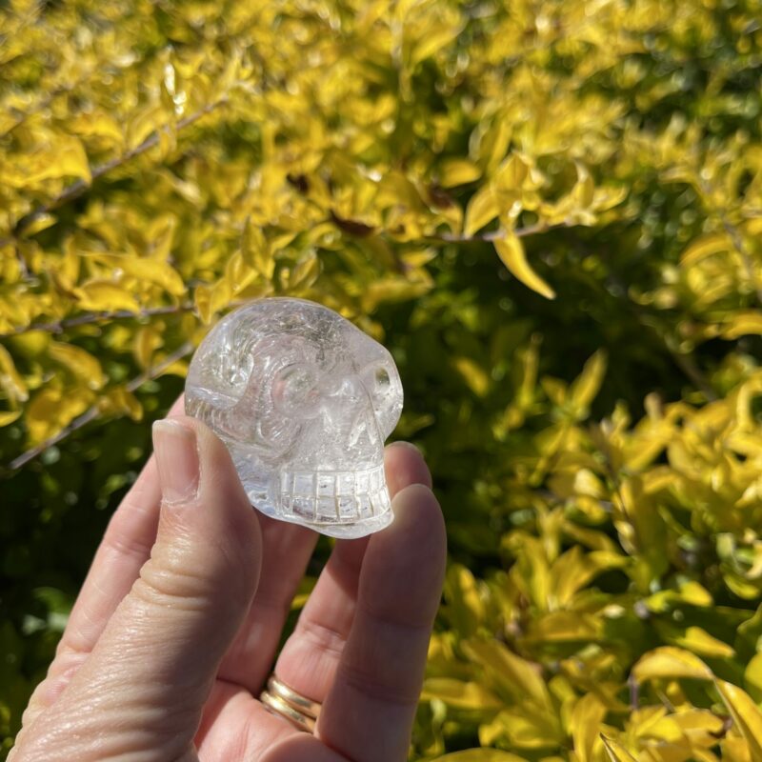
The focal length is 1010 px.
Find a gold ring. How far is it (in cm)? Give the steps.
Pixel: (290, 705)
Edges: (268, 689), (314, 722)
Apparent span = √((314 - 268)² + (722 - 689)²) = 57 px
True span ≈ 1.5 cm
Distance from the camera = focal length × true span / apparent span = 1010 × 1.5 / 57 = 26.6 cm
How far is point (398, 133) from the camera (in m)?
0.335
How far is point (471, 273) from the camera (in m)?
0.362
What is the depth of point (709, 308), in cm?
33.1
